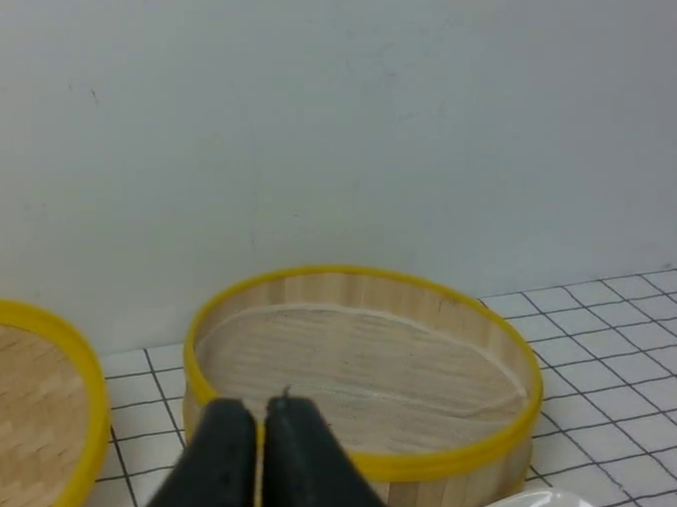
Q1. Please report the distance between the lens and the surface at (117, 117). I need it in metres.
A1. approx. 0.671 metres

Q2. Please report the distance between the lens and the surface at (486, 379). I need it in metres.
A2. approx. 0.715 metres

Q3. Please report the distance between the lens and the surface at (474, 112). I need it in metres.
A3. approx. 0.806 metres

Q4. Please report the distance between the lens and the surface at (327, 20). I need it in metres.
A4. approx. 0.708 metres

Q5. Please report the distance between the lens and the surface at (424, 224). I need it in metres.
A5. approx. 0.837 metres

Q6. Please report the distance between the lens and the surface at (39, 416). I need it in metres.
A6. approx. 0.592 metres

